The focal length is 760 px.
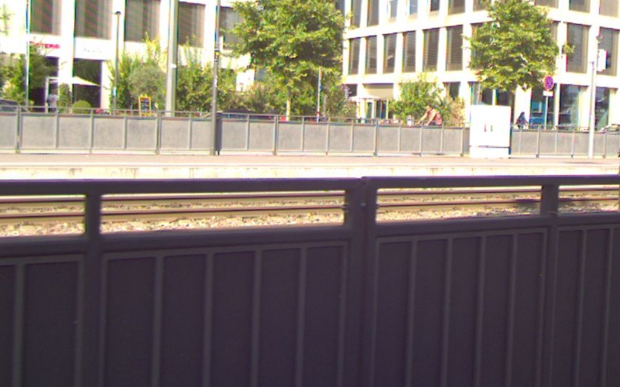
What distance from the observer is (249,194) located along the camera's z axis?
12.6 m

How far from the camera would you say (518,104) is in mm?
45217

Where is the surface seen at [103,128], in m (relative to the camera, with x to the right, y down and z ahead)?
(-4.41, -1.37, 16.63)

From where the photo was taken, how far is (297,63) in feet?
96.5

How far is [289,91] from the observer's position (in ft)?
126

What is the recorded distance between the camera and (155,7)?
45552 millimetres

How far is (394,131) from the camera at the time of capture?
790 inches

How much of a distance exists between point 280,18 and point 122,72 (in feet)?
45.7

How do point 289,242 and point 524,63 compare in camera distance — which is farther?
point 524,63

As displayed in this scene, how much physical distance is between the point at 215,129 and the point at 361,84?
4562 cm

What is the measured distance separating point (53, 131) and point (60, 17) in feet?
96.6

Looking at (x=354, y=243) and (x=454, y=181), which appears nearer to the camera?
(x=354, y=243)

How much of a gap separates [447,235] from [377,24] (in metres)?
54.6

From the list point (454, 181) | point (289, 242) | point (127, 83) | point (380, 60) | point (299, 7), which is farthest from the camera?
point (380, 60)

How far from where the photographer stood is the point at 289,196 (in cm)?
1279

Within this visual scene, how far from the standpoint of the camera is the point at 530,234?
6472mm

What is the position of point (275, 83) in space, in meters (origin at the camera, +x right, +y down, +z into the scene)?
(-1.74, -5.36, 38.63)

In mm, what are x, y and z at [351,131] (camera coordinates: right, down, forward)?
(1091, -1513, 19459)

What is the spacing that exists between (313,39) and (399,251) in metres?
24.8

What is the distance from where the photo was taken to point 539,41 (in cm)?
3540

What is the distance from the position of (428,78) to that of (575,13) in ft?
37.2

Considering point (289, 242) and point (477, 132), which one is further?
point (477, 132)

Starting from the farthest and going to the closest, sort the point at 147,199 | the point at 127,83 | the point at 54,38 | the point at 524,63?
the point at 54,38 > the point at 127,83 > the point at 524,63 > the point at 147,199
